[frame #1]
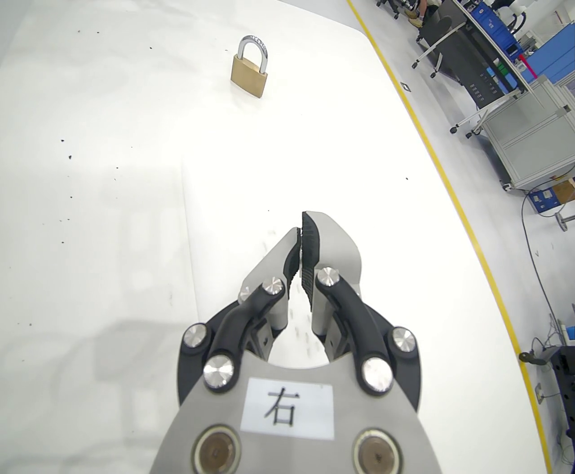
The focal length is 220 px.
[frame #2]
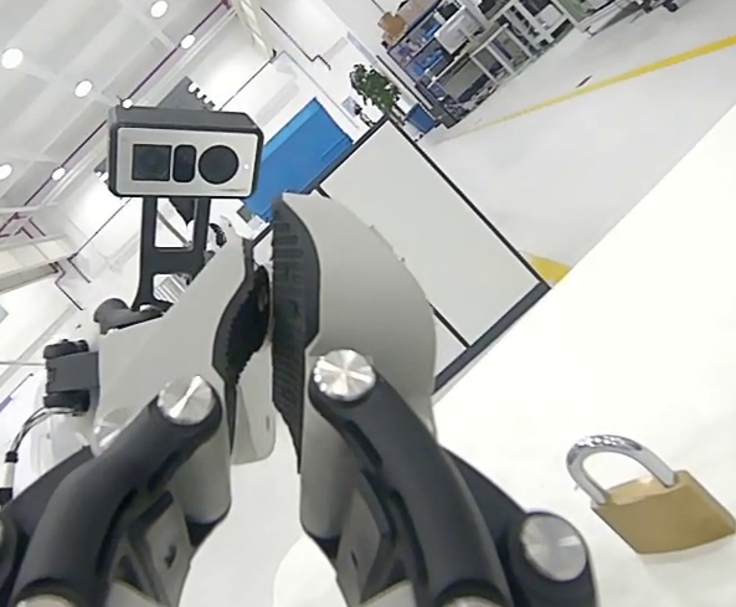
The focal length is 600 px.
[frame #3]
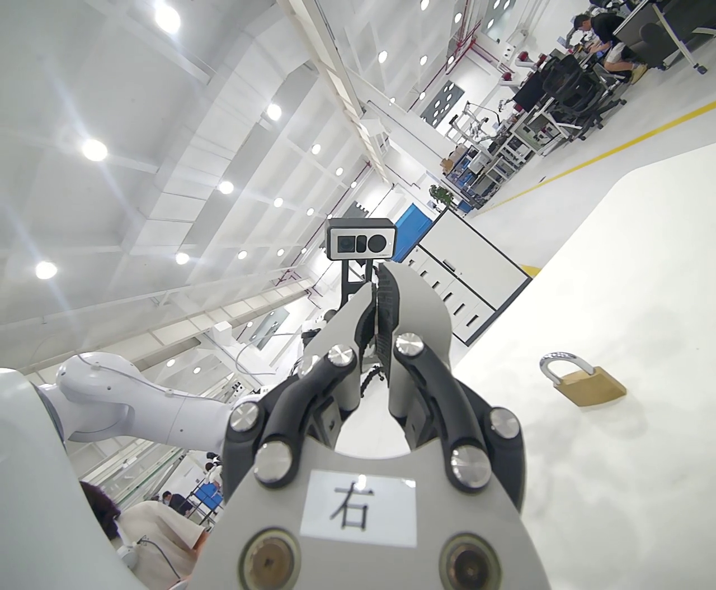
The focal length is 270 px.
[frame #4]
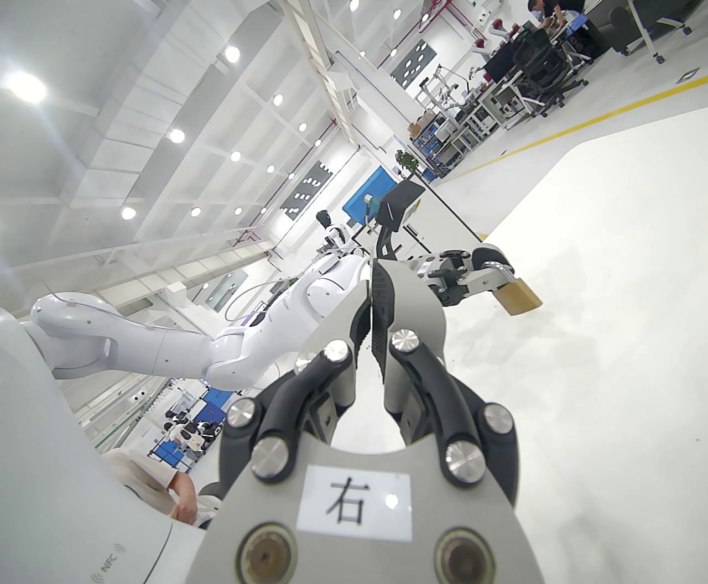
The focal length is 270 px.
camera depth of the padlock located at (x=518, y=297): 288 millimeters
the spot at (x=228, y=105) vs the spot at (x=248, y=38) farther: the spot at (x=228, y=105)
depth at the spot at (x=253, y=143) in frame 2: 247 millimeters
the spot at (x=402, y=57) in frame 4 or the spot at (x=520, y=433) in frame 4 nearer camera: the spot at (x=520, y=433) in frame 4
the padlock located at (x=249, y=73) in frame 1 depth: 261 millimeters
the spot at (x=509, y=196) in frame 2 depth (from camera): 3645 millimeters
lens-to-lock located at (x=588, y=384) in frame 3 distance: 218 millimeters
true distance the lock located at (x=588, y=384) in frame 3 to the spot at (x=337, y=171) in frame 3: 6494 millimeters
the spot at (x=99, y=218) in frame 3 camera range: 2653 millimeters
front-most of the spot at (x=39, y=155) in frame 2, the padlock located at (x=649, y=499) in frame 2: the padlock located at (x=649, y=499) in frame 2
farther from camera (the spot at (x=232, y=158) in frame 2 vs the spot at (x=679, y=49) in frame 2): the spot at (x=679, y=49) in frame 2
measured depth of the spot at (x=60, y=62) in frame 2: 4892 millimeters
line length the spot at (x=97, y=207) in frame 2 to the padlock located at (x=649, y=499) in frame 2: 6113 millimeters
